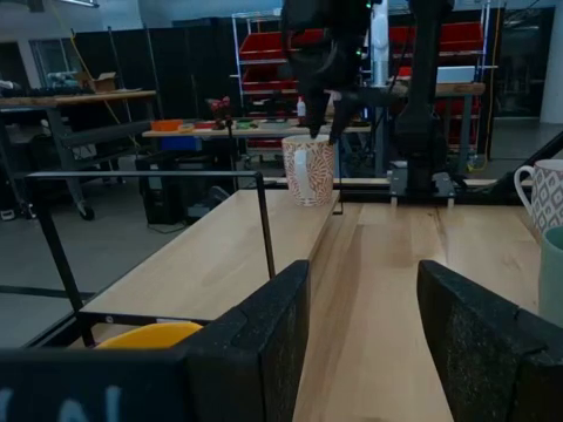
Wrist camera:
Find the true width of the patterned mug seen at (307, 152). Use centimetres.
7.6 cm
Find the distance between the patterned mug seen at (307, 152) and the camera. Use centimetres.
57.3 cm
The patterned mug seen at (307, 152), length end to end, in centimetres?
11.1 cm
